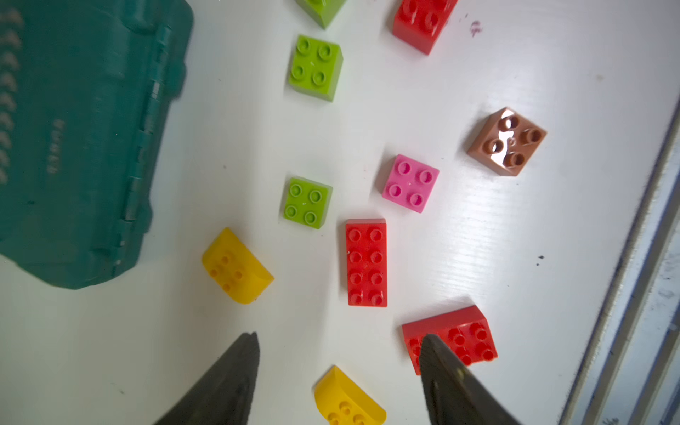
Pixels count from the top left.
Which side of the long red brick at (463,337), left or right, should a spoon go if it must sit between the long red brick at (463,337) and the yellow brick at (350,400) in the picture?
left
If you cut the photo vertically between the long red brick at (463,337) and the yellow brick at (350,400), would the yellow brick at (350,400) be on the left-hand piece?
yes
